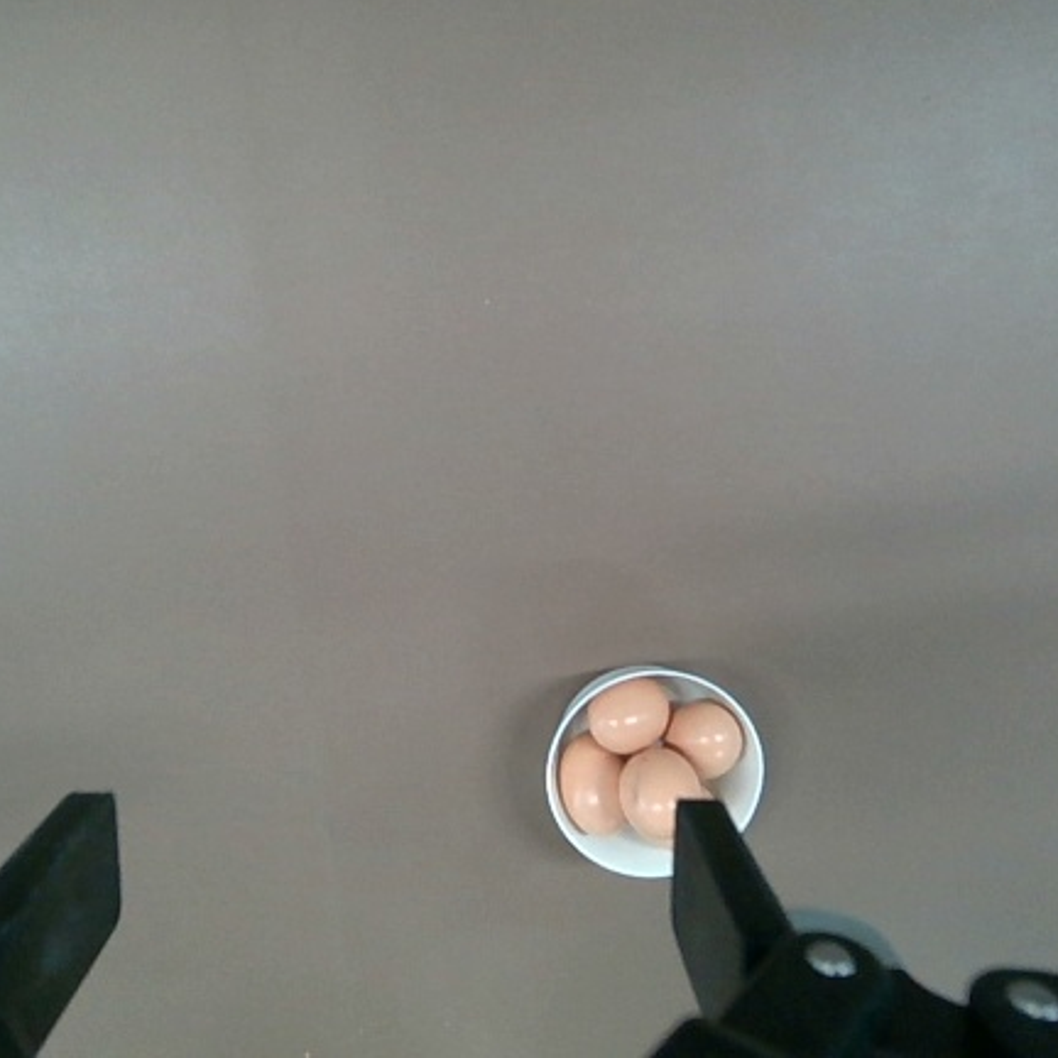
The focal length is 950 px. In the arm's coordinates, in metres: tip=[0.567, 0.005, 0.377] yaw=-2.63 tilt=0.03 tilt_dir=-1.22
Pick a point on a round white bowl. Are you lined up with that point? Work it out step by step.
Round white bowl: at (620, 851)
Going straight down, the gripper lands at: (438, 518)
Offset right in the image ≈ 0.098 m
Offset up in the image ≈ -0.179 m
Image right, in the arm's axes = (cos(yaw), sin(yaw)) = (cos(-2.63), sin(-2.63)) = (-0.872, -0.490)
Image up, in the arm's axes = (-sin(yaw), cos(yaw)) = (0.490, -0.872)
Move = offset right × image right + offset up × image up = 0.098 × (-0.872, -0.490) + (-0.179) × (0.490, -0.872) = (-0.173, 0.108) m
Goal = tip + move = (0.567, 0.005) + (-0.173, 0.108) = (0.394, 0.113) m
Distance to move = √((-0.173)² + 0.108²) = 0.204 m
Lined up (within 0.02 m)? 0.204 ≥ 0.02, so no
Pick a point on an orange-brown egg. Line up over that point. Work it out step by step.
Orange-brown egg: at (589, 770)
Going straight down, the gripper lands at: (438, 518)
Offset right in the image ≈ 0.081 m
Offset up in the image ≈ -0.132 m
Image right, in the arm's axes = (cos(yaw), sin(yaw)) = (cos(-2.63), sin(-2.63)) = (-0.872, -0.490)
Image up, in the arm's axes = (-sin(yaw), cos(yaw)) = (0.490, -0.872)
Move = offset right × image right + offset up × image up = 0.081 × (-0.872, -0.490) + (-0.132) × (0.490, -0.872) = (-0.135, 0.075) m
Goal = tip + move = (0.567, 0.005) + (-0.135, 0.075) = (0.432, 0.080) m
Distance to move = √((-0.135)² + 0.075²) = 0.154 m
Lined up already (within 0.02 m)? 0.154 ≥ 0.02, so no
